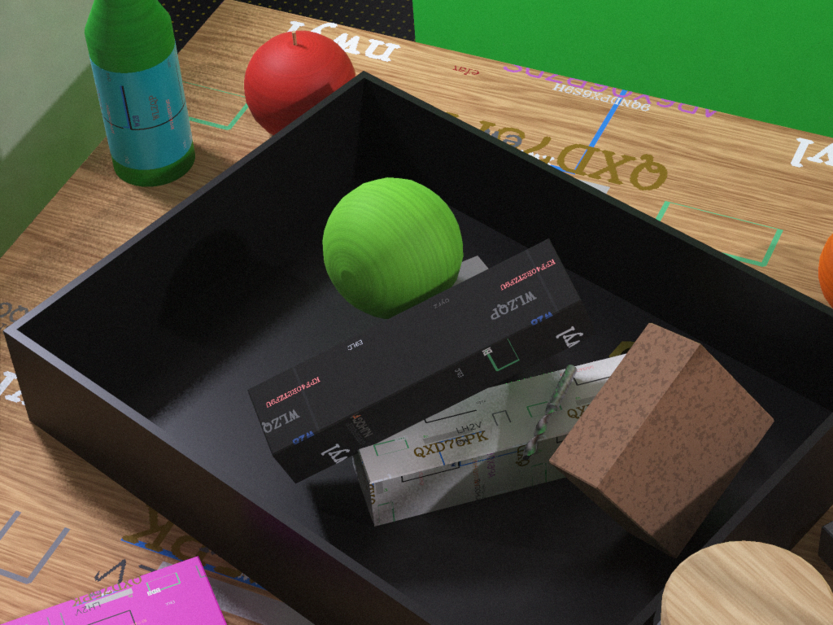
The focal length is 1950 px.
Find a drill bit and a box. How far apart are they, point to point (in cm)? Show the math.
Drill bit: at (550, 409), depth ~ 107.1 cm
Box: at (662, 439), depth ~ 100.1 cm
Difference across the image ~ 5.4 cm
Depth difference = 107.1 - 100.1 = 7.0 cm
Distance = sqrt(difference across the image**2 + depth difference**2) = sqrt(5.4**2 + 7.0**2) = 8.8 cm
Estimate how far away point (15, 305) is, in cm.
122.3
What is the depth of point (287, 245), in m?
1.244
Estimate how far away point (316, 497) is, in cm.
109.2
